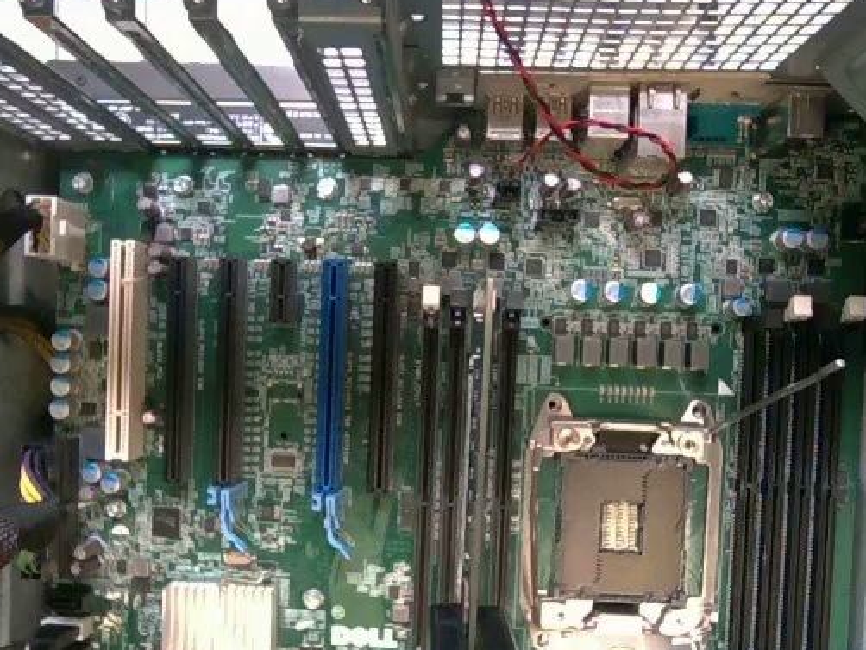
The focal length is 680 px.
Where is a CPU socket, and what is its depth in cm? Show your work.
Pixel: (621, 526)
Edge pixels: (521, 525), (717, 534)
Size in the image = sqrt((717 - 521)^2 + (534 - 525)^2) = 196 px
Physical size: about 7.8 cm
Distance from the camera = focal length * physical size / size in the image = 680 * 7.8 / 196 = 27.1 cm
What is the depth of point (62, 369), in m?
0.27
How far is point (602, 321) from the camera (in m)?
0.27
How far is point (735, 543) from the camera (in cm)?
26.6
